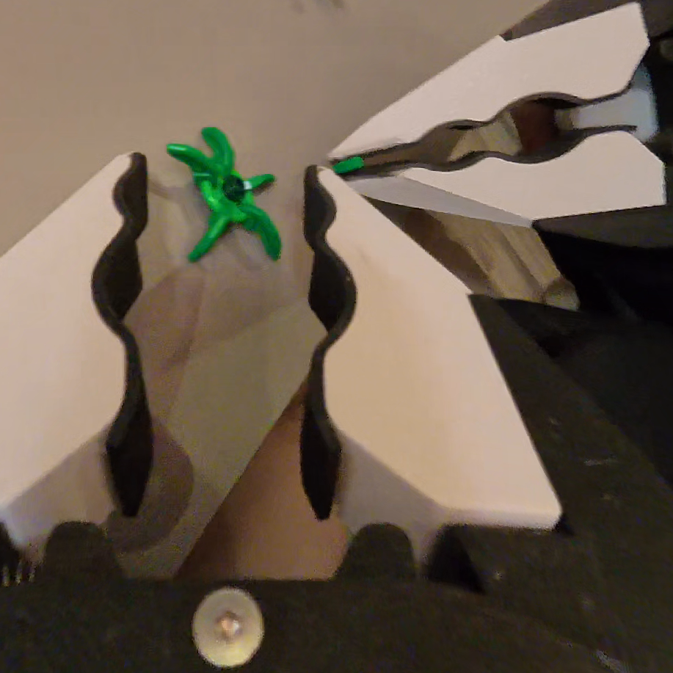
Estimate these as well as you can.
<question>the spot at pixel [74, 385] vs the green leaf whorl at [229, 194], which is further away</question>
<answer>The green leaf whorl at [229, 194]</answer>
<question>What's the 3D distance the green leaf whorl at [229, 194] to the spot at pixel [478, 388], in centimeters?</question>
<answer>About 10.8 cm</answer>
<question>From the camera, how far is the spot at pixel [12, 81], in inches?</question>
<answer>About 5.1 in</answer>
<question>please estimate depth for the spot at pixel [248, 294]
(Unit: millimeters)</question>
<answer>About 173 mm</answer>
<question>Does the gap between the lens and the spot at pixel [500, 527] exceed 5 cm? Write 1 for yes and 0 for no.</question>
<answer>1</answer>
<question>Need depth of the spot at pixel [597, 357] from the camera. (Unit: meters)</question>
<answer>About 0.261 m</answer>
